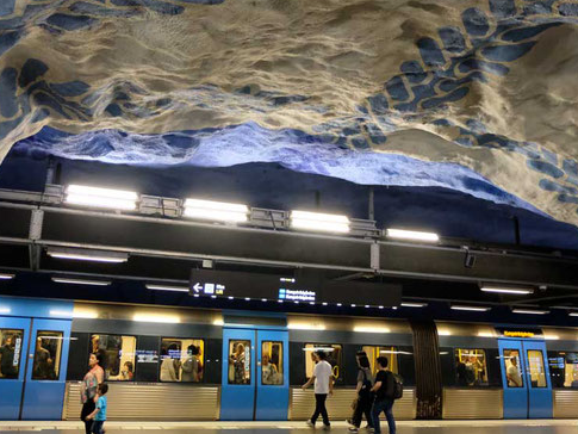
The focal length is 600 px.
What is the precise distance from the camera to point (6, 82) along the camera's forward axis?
15.7 feet

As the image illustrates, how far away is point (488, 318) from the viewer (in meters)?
16.6

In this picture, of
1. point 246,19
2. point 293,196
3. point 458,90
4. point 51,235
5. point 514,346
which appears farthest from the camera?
point 514,346

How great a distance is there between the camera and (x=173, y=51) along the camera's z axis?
15.5ft

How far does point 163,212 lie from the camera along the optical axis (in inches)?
375

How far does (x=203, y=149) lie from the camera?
804cm

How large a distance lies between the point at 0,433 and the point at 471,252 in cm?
822

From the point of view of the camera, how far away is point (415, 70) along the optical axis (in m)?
5.23

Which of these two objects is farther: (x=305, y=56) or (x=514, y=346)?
(x=514, y=346)

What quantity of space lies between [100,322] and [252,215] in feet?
13.4

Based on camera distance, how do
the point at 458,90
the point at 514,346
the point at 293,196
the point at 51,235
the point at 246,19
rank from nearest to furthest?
the point at 246,19 → the point at 458,90 → the point at 51,235 → the point at 293,196 → the point at 514,346

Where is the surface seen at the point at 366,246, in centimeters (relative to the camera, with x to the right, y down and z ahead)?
(136, 50, 1052)

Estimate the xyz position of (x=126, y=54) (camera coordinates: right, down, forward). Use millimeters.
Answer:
(-1290, -1298, 4738)

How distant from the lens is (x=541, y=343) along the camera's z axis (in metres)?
15.2

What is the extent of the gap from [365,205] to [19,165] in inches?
243

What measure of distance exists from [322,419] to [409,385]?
105 inches

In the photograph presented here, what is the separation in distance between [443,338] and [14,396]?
9.18m

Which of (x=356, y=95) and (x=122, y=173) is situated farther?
(x=122, y=173)

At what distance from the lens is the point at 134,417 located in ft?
38.4

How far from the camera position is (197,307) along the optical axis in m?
13.3

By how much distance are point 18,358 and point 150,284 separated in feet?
8.95

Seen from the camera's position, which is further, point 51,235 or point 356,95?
point 51,235

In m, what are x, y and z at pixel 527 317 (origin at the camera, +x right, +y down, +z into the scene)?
(6.91, 2.90, 17.48)
